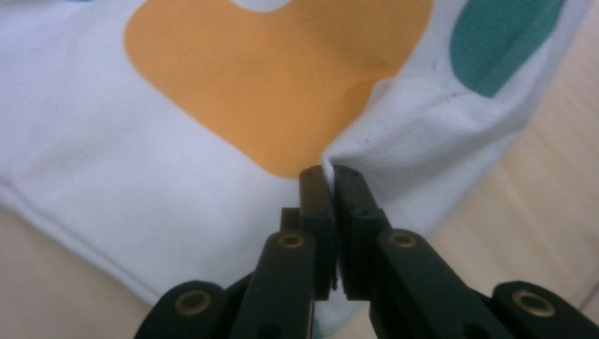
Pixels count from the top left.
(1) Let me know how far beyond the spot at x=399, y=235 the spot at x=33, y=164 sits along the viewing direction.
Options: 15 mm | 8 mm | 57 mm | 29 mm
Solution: 57 mm
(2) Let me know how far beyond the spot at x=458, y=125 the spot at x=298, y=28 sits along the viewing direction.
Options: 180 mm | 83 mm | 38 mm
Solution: 38 mm
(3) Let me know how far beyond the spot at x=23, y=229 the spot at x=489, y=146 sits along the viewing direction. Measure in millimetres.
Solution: 21 mm
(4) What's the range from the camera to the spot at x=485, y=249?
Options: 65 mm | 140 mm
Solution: 140 mm
